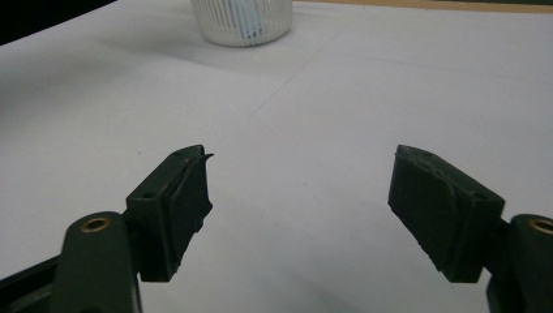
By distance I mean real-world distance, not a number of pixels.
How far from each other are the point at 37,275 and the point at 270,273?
0.103 m

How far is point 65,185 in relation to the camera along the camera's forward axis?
20.6 centimetres

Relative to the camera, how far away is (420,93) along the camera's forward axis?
0.778 feet

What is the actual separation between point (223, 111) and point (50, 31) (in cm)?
43.7

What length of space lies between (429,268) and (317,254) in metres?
0.054

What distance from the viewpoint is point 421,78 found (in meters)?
0.252

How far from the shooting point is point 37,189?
0.207 m

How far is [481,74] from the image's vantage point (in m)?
0.246

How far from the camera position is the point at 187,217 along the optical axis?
0.265 feet

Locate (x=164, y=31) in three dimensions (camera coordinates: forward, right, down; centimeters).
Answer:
(41.3, -16.3, -18.2)

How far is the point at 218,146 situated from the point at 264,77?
0.104m

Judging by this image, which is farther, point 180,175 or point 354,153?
point 354,153

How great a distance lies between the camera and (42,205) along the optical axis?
0.195m

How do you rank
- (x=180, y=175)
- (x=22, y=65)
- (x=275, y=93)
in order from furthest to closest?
1. (x=22, y=65)
2. (x=275, y=93)
3. (x=180, y=175)

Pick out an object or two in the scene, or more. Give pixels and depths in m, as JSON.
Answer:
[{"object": "distant basket", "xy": [240, 21], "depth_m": 0.313}]

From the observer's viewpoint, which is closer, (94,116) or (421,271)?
(421,271)

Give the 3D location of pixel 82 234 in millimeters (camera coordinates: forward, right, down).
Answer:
(62, -42, 17)

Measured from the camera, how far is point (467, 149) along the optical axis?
0.616 ft
